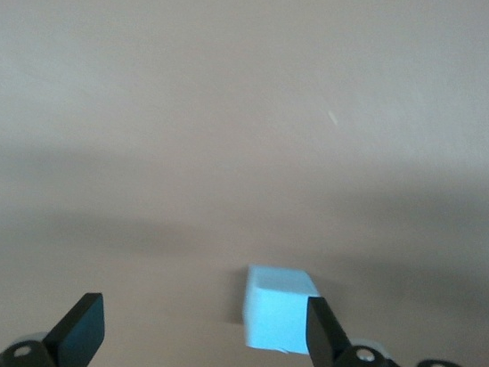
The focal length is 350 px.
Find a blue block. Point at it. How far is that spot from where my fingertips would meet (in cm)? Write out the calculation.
Where the fingertips would meet: at (205, 316), depth: about 16.4 cm
Blue block: at (279, 292), depth: about 30.5 cm
Forward = object depth - fingertip depth = 30.5 - 16.4 = 14.1 cm
Right of the fingertips: about 5.6 cm
Down from the fingertips: about 3.2 cm
Total distance = sqrt(forward^2 + right^2 + down^2) = sqrt(14.1^2 + 5.6^2 + 3.2^2) = 15.5 cm
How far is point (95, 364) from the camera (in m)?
0.386
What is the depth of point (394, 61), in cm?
34.0
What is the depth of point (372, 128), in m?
0.348
